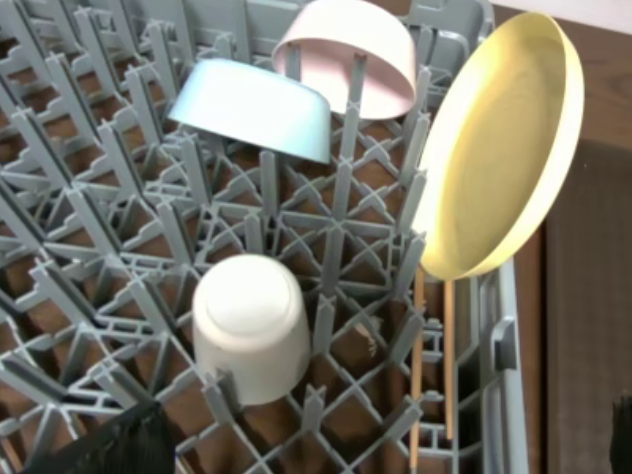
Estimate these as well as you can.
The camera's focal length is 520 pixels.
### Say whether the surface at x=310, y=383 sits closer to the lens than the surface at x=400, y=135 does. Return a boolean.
True

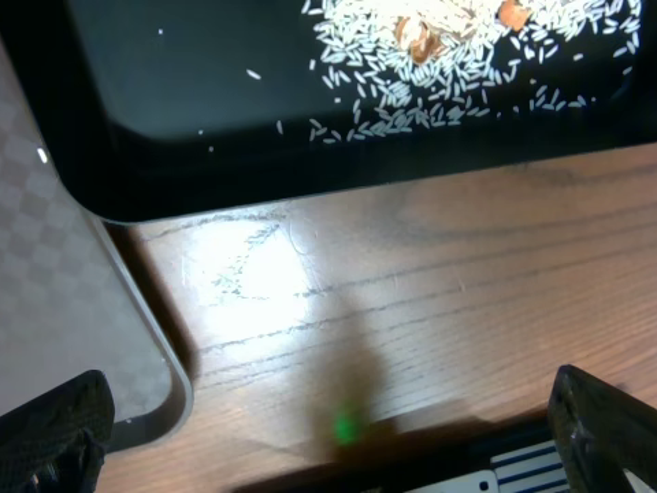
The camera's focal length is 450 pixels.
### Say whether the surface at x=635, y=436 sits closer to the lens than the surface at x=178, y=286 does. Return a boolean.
True

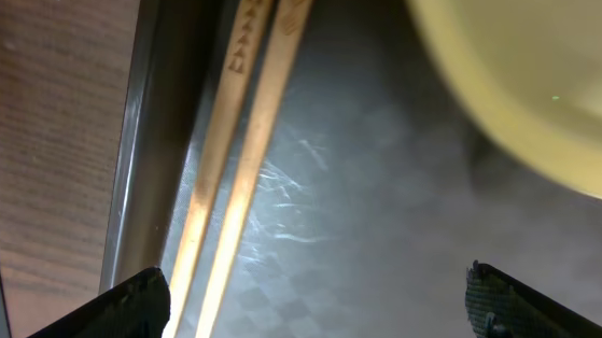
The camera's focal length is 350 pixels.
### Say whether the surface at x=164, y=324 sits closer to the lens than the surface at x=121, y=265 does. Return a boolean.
True

